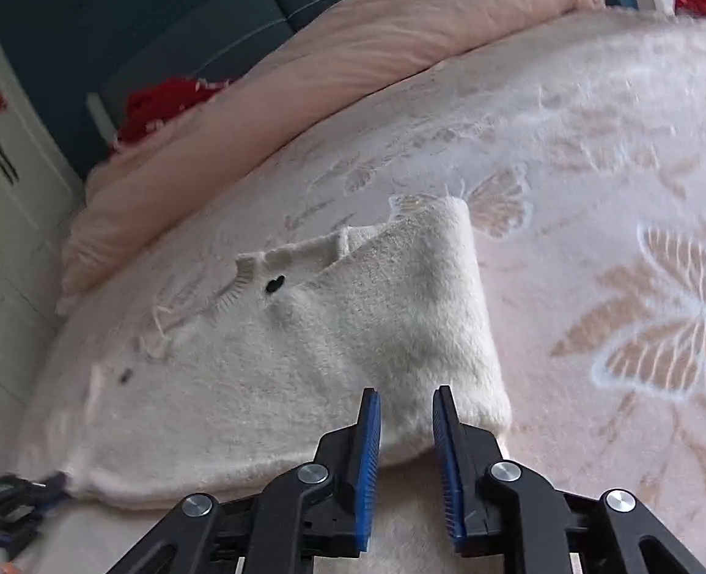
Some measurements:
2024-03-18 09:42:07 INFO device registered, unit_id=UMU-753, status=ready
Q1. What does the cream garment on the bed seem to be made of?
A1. It seems to be made of a soft, fuzzy knitted fabric.

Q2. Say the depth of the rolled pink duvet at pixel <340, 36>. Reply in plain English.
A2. Along the camera's viewing axis, the rolled pink duvet at pixel <340, 36> is 0.766 m out.

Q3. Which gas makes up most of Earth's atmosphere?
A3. Nitrogen makes up most of Earth's atmosphere.

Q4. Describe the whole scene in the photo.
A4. A cream knitted garment lies partly folded on a bed with a pale pink cover patterned with butterflies. A pink duvet is bunched up behind it, with something red near the dark headboard. Black gripper jaws with blue inner pads reach in from the bottom, and part of another black gripper shows at the left edge.

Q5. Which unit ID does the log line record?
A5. The log line records the unit ID UMU-753.

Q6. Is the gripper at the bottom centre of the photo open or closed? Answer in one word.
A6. Open

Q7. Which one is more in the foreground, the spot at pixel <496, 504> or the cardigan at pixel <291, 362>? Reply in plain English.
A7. Of the spot at pixel <496, 504> and the cardigan at pixel <291, 362>, the camera is closer to the spot at pixel <496, 504>.

